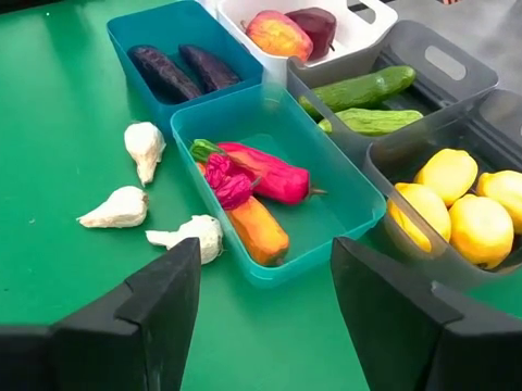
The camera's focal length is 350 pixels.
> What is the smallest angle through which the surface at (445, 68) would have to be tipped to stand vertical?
roughly 13°
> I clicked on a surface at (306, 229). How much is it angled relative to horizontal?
roughly 1°
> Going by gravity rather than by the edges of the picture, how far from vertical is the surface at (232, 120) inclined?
roughly 6°
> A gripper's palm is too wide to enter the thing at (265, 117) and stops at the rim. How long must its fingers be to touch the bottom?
roughly 6.1 centimetres
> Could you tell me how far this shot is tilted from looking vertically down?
roughly 36°
